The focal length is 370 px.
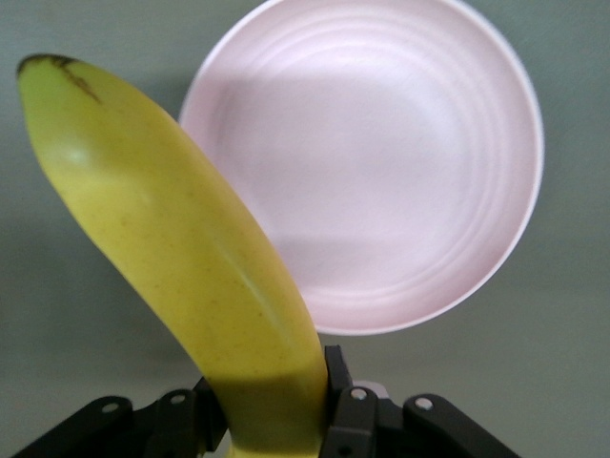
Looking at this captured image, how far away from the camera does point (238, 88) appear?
0.202 m

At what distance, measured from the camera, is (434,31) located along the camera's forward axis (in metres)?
0.182

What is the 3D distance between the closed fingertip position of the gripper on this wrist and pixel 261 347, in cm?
6.9

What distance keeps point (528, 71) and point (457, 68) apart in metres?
0.042

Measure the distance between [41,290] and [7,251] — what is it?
0.123ft

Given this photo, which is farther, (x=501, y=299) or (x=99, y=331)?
(x=99, y=331)

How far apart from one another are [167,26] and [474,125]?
0.588 feet

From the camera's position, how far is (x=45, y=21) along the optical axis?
0.694 feet

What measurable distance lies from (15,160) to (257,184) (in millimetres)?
169

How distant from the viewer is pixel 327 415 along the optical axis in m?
0.119

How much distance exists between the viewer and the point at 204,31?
205 mm

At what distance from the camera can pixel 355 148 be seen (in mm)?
212

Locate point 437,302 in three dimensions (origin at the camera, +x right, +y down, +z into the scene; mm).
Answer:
(81, 45, 229)

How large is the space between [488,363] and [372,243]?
132 mm

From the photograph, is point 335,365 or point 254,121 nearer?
point 335,365

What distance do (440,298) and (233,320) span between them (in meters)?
0.169

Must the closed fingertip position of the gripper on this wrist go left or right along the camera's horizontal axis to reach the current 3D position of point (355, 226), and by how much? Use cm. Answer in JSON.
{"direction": "right", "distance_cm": 4.1}

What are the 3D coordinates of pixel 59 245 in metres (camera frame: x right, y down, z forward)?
(-0.181, 0.011, 0.267)

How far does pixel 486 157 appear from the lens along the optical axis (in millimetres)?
204

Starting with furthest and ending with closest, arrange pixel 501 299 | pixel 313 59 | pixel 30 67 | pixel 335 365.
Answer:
1. pixel 501 299
2. pixel 313 59
3. pixel 335 365
4. pixel 30 67

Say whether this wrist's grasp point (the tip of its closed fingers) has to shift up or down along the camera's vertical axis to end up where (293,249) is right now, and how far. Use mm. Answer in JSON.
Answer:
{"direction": "up", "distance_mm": 48}

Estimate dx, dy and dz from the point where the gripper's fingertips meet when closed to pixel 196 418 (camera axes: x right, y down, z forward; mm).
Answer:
(-21, -6, -59)

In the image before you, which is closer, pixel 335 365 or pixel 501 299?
pixel 335 365

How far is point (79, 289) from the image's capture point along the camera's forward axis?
0.280 m

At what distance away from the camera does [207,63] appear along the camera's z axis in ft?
0.617

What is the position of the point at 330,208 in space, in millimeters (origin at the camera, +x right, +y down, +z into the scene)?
(14, -14, 227)

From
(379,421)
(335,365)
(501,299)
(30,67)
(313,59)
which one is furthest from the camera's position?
(501,299)
